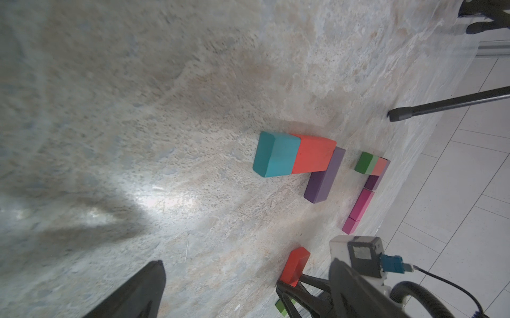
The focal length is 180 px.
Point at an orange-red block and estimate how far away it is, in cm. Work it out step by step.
Pixel: (314, 155)
Opposite edges: (313, 172), (314, 136)
Span in the image = sqrt((314 - 313)**2 + (172 - 136)**2) = 36 px
True span ~ 3.3 cm
Depth = focal length * true span / span in the image = 180 * 3.3 / 36 = 16.5 cm
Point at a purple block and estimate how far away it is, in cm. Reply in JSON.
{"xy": [325, 179], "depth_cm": 18.9}
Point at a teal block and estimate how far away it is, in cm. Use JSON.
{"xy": [275, 154], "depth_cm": 12.6}
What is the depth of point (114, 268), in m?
0.100
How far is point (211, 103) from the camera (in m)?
0.098
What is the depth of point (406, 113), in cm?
25.2
